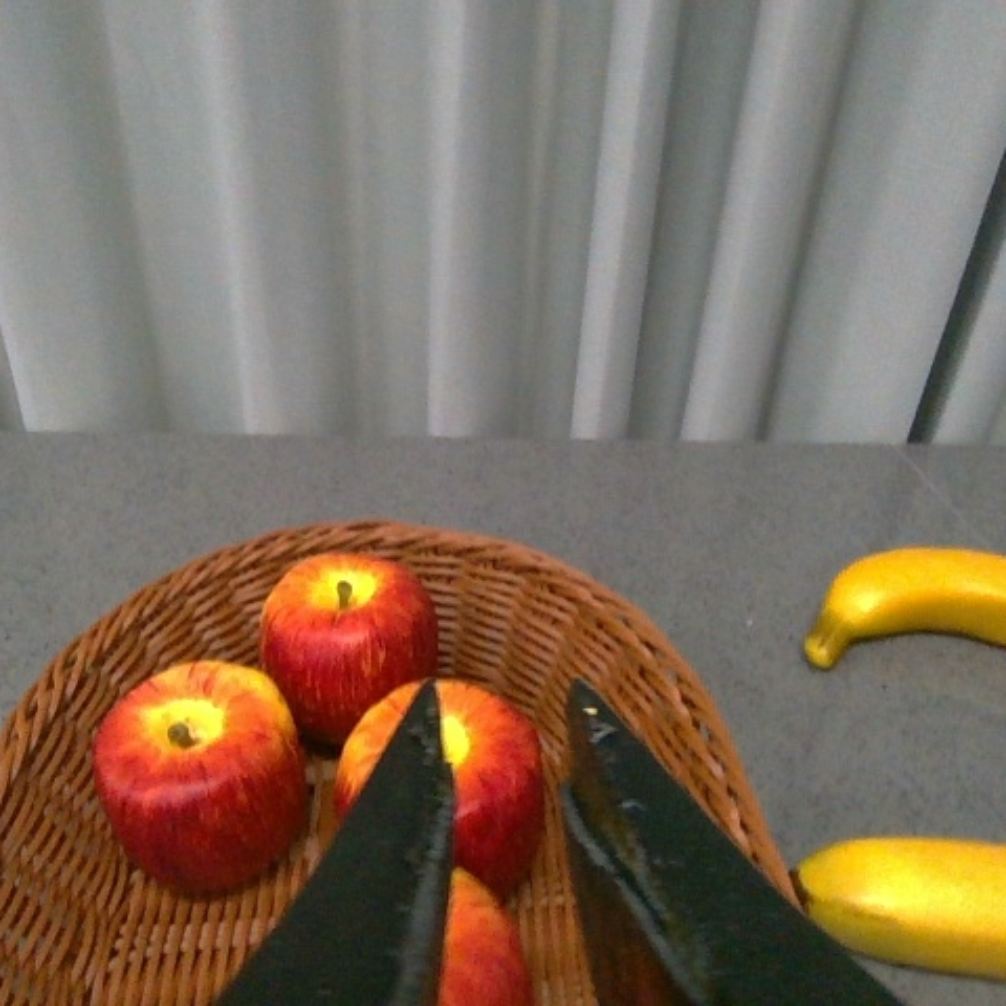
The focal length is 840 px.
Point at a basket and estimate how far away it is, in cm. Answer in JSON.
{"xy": [24, 906], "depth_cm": 25.4}
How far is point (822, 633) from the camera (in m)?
0.401
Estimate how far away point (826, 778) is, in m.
0.343
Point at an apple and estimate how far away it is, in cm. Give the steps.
Location: (195, 755)
Endpoints: (153, 676), (253, 876)
Apparent size = sqrt((253 - 153)^2 + (876 - 676)^2) = 224 px
Physical size ≈ 7.5 cm
Distance = focal length * physical size / apparent size = 840 * 7.5 / 224 = 28.1 cm
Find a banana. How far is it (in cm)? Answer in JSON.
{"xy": [979, 910], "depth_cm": 26.0}
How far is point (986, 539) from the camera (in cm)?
49.8
